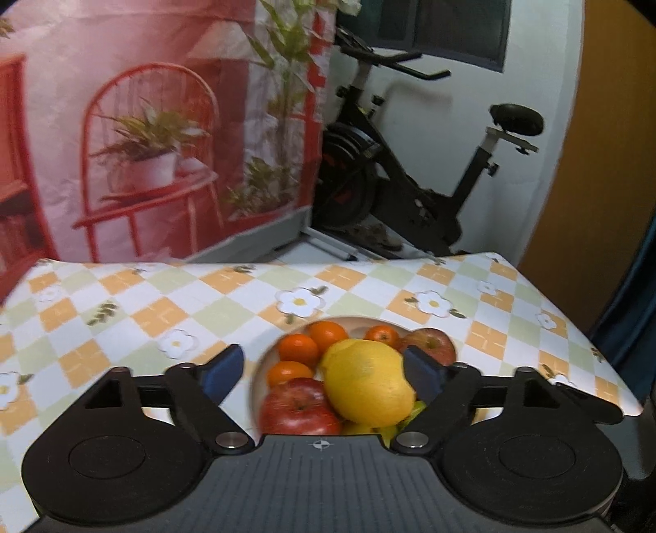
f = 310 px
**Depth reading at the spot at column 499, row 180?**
1.154 meters.

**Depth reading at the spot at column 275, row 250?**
1.306 meters.

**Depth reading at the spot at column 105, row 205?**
0.605 meters.

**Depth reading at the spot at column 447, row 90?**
1.093 meters.

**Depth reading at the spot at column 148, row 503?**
0.036 meters.

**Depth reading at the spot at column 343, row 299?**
0.389 meters.

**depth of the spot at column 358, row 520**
0.038 meters.

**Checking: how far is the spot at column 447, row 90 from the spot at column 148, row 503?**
1.486 meters.

